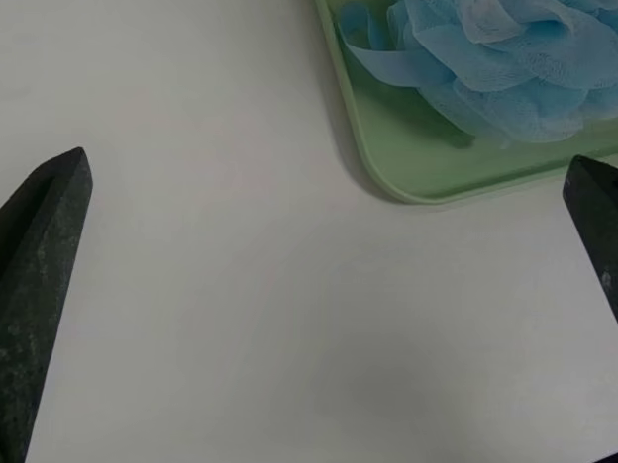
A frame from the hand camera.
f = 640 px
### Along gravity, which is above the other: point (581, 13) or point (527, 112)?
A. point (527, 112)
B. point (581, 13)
B. point (581, 13)

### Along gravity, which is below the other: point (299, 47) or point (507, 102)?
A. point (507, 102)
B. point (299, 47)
B. point (299, 47)

